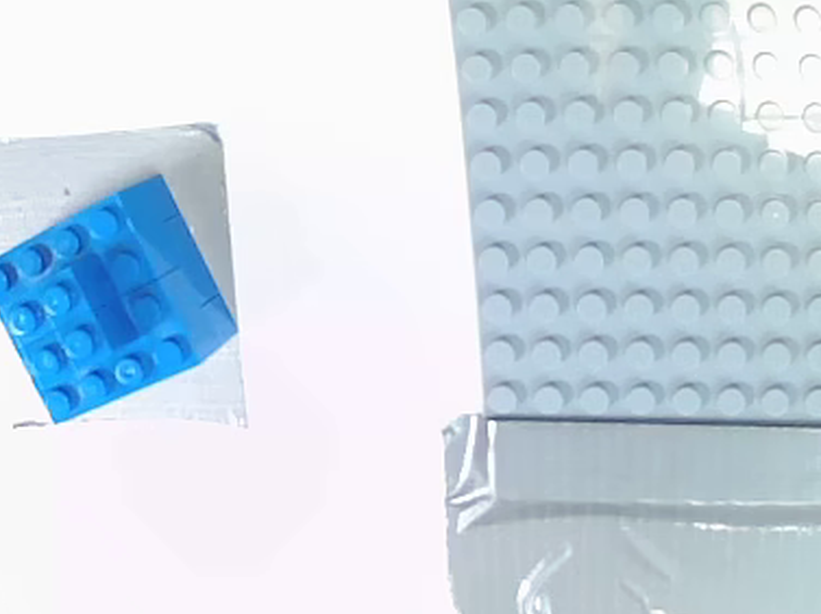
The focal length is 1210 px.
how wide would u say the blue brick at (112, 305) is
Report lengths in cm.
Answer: roughly 3.6 cm
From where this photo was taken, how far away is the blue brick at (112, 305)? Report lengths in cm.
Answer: roughly 19.7 cm
